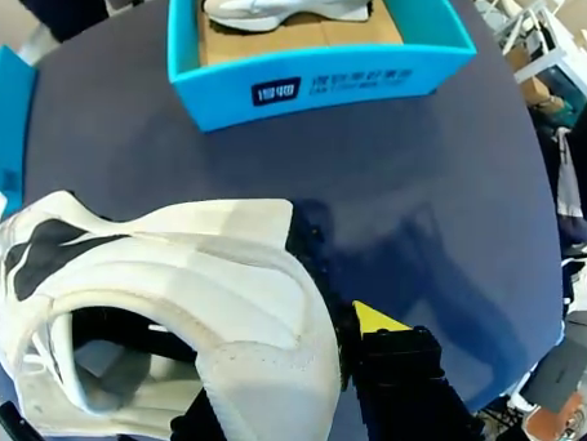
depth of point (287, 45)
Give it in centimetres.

36.3 centimeters.

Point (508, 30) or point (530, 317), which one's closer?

Point (530, 317).

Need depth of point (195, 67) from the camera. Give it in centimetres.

30.8 centimeters.

